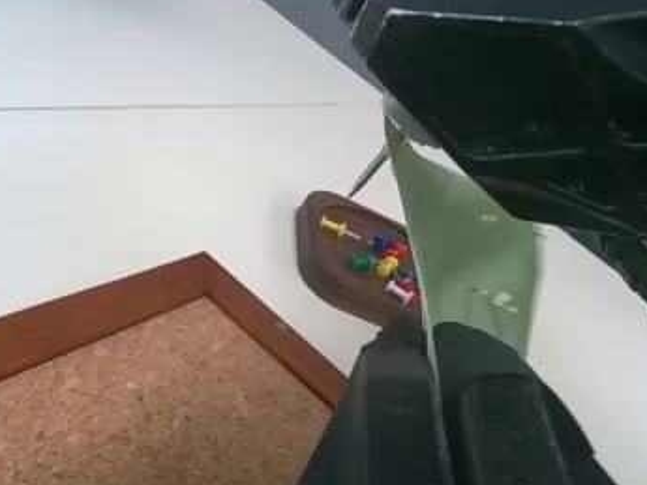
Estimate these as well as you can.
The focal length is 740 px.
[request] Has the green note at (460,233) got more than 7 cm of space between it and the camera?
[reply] Yes.
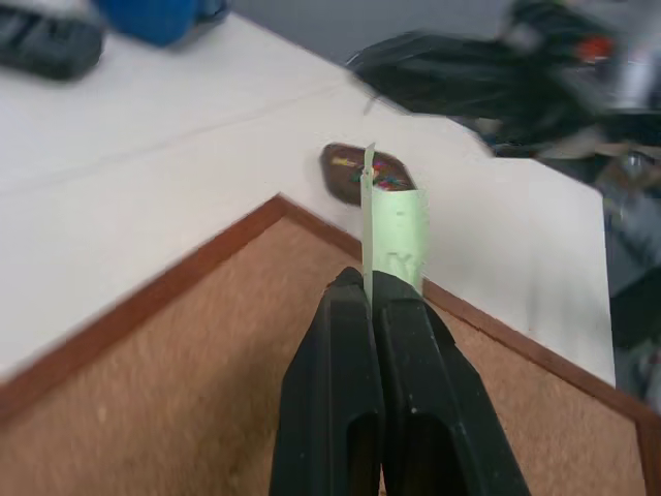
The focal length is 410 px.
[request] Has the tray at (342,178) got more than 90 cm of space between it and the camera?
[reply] No.
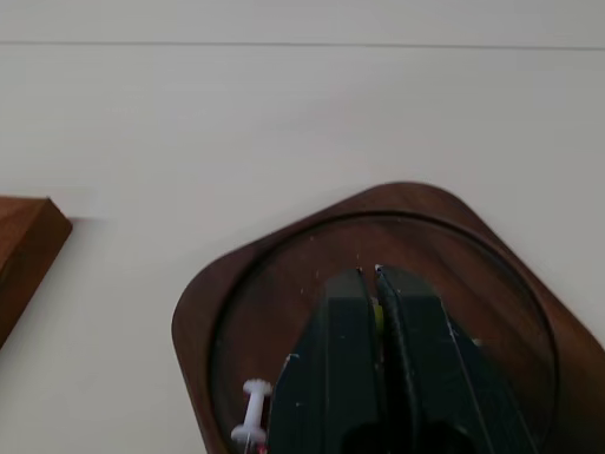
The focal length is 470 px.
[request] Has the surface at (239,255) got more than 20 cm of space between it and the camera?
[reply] No.
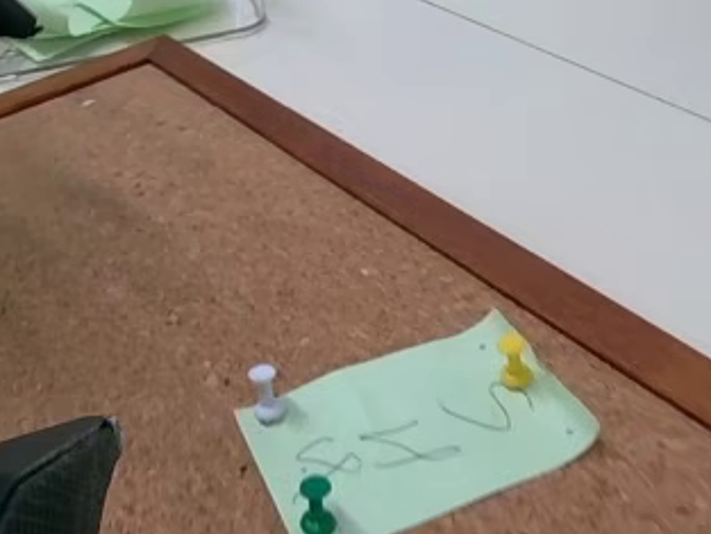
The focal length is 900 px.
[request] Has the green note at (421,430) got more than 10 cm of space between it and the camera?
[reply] Yes.
